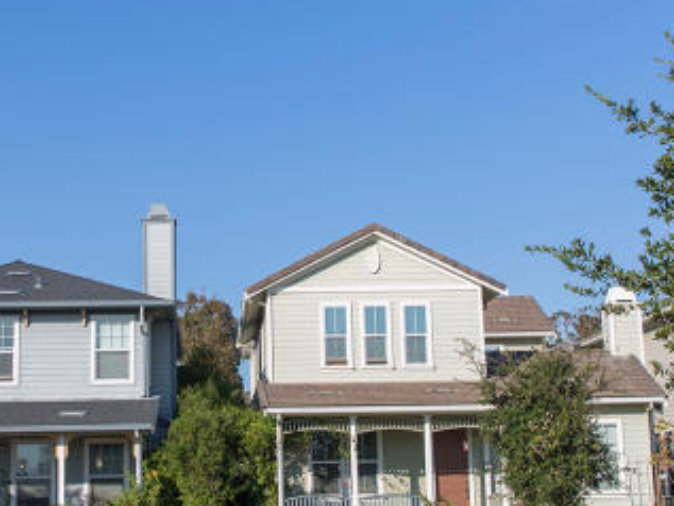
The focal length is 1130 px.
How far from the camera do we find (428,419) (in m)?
26.0

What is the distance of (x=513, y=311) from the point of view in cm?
3316

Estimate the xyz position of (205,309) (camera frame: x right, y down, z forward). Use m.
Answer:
(-7.33, 3.14, 61.77)

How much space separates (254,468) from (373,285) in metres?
6.03

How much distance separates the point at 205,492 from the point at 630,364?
495 inches

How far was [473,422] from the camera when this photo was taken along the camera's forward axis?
88.3 ft

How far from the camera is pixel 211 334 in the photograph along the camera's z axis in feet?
176

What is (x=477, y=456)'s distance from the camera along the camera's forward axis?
27.8 meters

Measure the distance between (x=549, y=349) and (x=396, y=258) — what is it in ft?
38.8

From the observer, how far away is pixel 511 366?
16.9m

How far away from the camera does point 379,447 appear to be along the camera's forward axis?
27540 millimetres

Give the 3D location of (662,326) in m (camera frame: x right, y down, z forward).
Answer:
(2.37, 0.56, 8.64)

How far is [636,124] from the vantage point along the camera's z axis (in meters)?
8.86

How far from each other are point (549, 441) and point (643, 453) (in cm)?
1356

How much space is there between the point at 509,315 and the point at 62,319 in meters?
12.8

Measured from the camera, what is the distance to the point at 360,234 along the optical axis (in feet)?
92.4

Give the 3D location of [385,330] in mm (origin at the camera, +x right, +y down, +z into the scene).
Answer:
(1141, 1941, 28107)

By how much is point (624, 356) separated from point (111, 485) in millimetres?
14504
